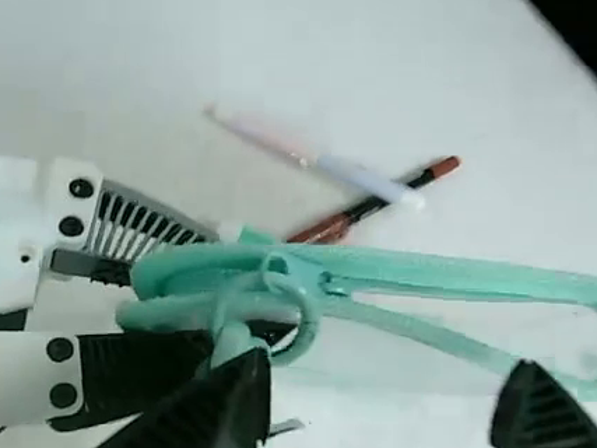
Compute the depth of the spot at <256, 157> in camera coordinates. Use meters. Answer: Its depth is about 0.401 m.
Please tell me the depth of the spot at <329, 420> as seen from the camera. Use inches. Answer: 13.9 in.
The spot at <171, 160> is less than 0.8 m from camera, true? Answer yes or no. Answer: Yes
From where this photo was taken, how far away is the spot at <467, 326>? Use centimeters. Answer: I'd say 39.0 cm.
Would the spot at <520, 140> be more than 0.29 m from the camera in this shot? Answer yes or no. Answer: Yes
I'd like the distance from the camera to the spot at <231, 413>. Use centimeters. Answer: 11.2 cm, roughly.
